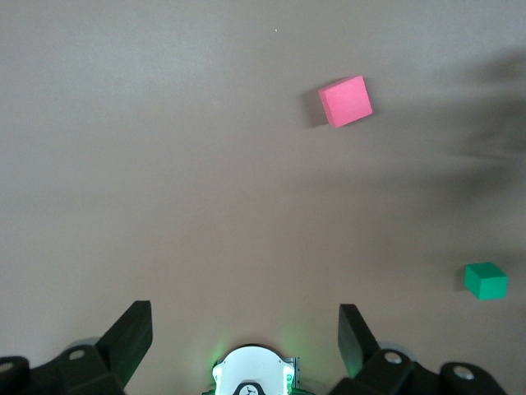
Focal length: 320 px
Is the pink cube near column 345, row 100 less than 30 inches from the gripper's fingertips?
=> yes
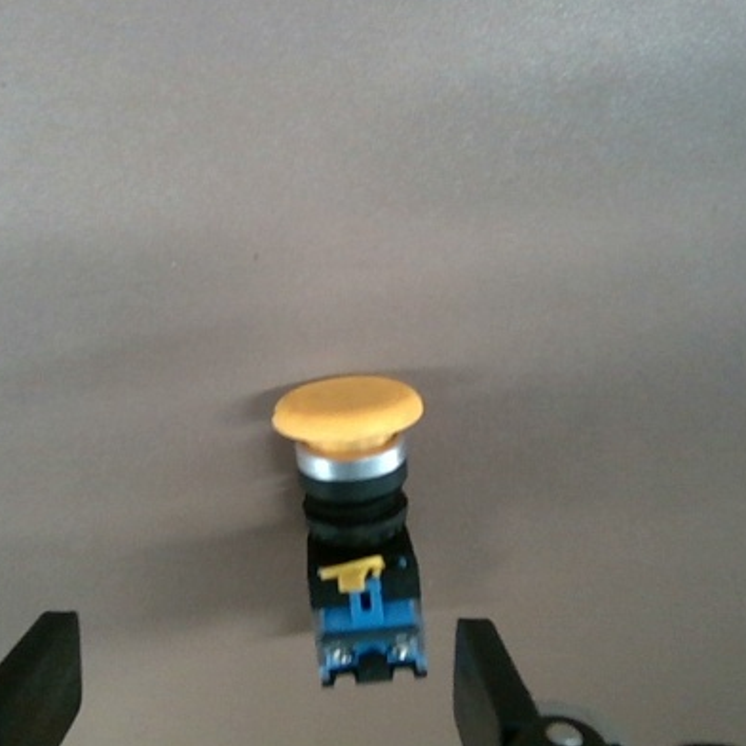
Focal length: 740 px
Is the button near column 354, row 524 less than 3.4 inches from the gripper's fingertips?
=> yes
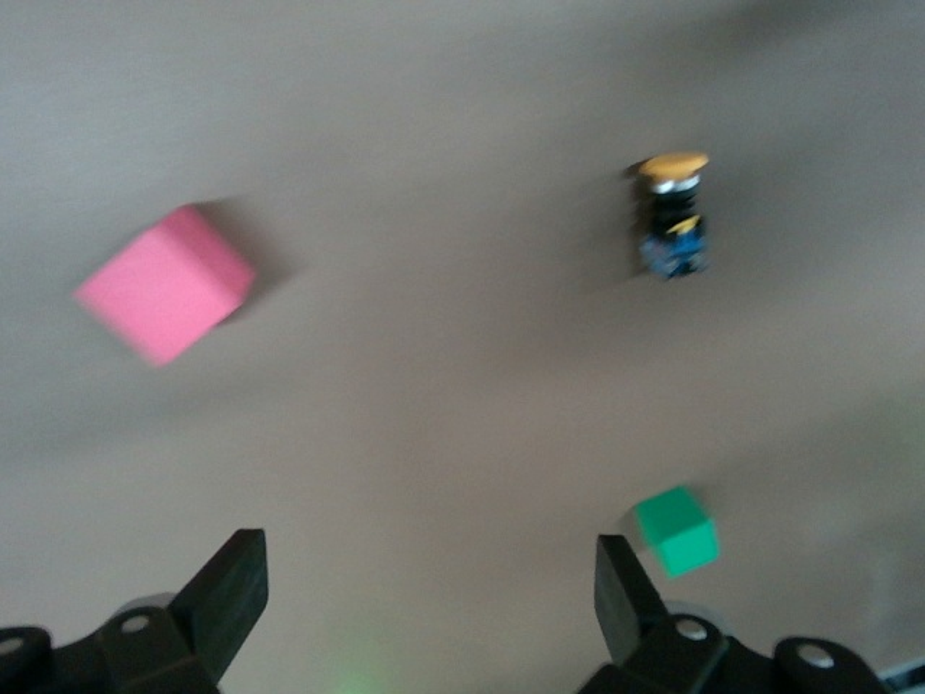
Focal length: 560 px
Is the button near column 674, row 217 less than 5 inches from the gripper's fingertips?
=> no
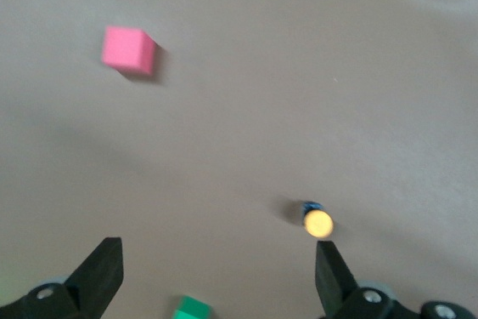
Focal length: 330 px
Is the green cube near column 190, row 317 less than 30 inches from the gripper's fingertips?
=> yes
